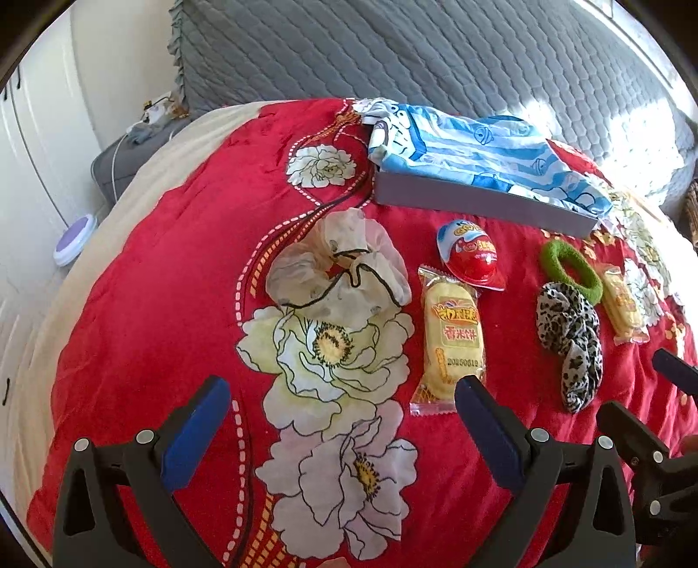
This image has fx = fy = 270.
Is the shallow grey box at (480, 201) more than 4 in from where the picture was taken? (Y/N)
Y
whats closer to the camera the yellow snack pack at (454, 341) or the beige sheer scrunchie at (340, 267)
The yellow snack pack
Estimate the distance that separates the leopard scrunchie at (569, 337) and the red egg-shaped candy at (473, 255).
3.9 in
Distance of the point at (474, 326) relative to the shallow grey box at (480, 201)?
6.3 in
What's the length of the vector from the beige sheer scrunchie at (340, 267) to the yellow snack pack at (454, 341)?
3.5 in
Based on this photo, what's the distance between the point at (309, 67) and the point at (356, 400)?
27.5 in
